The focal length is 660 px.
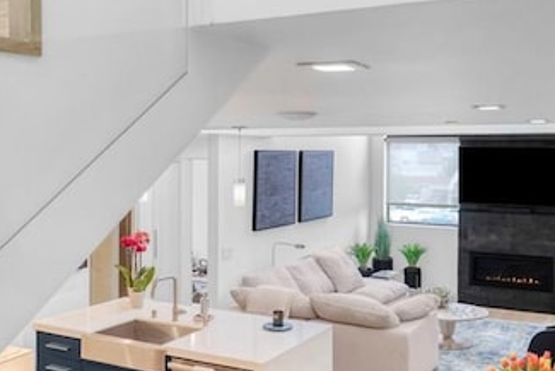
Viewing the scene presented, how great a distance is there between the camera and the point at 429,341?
631 centimetres

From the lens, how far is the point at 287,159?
7932 millimetres

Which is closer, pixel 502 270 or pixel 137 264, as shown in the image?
pixel 137 264

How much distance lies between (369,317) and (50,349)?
2642mm

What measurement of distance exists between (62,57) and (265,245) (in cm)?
685

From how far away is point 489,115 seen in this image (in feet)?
12.7

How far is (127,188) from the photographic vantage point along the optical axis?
1.09m

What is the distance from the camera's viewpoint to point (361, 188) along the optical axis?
33.0 feet

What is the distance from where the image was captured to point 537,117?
384 cm

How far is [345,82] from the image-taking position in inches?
79.6

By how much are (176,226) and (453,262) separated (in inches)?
161

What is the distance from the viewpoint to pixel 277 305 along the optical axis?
6108 mm

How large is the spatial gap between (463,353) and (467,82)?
568cm

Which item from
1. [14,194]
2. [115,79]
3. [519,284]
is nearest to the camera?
[14,194]

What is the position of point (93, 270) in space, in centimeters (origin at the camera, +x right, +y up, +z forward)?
(-195, -90, 717)

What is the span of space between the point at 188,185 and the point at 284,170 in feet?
4.06

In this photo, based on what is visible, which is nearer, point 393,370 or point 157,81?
point 157,81

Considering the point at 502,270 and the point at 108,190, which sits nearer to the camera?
the point at 108,190

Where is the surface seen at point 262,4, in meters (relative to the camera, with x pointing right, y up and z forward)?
(-0.02, 0.29, 1.05)

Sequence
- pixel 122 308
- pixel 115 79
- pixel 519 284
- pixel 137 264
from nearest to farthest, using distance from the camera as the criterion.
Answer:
pixel 115 79
pixel 122 308
pixel 137 264
pixel 519 284

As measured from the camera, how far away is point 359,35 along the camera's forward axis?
1.16 m

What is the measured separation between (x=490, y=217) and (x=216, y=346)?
5873mm

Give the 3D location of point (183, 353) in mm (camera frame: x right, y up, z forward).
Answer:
(-588, -1053, 4257)
